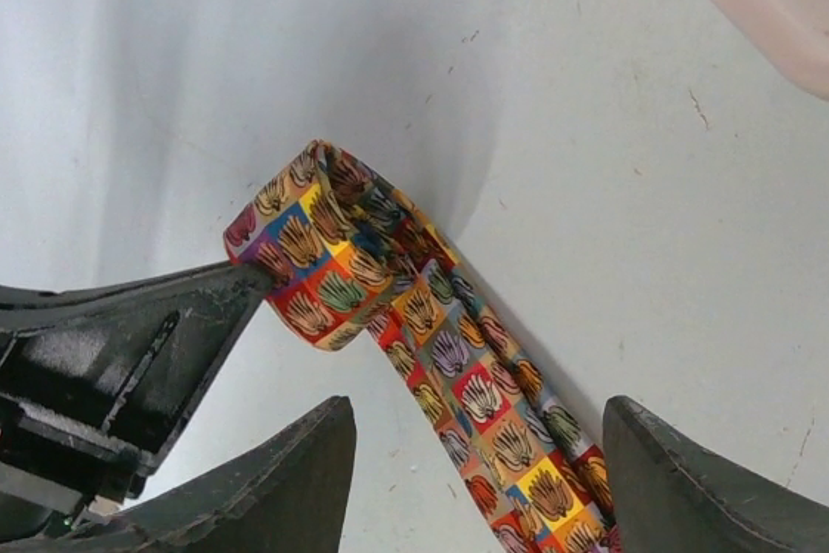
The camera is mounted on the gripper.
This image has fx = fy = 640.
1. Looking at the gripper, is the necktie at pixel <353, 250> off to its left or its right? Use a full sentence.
Measured against the claw, the necktie at pixel <353, 250> lies left.
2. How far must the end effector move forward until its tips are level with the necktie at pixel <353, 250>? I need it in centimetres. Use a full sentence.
The axial distance from the jaws to the necktie at pixel <353, 250> is 8.7 centimetres.
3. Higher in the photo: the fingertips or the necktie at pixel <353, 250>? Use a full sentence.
In the photo, the necktie at pixel <353, 250> appears higher than the fingertips.
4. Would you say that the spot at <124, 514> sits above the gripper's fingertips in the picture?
No.
